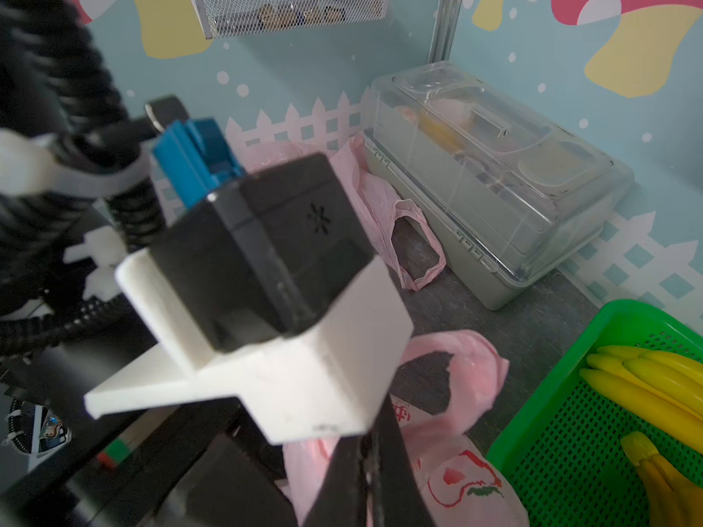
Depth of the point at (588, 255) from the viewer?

21.2 inches

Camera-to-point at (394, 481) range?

2.5 inches

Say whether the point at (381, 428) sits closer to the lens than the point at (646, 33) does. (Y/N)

Y

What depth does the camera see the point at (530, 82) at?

20.6 inches

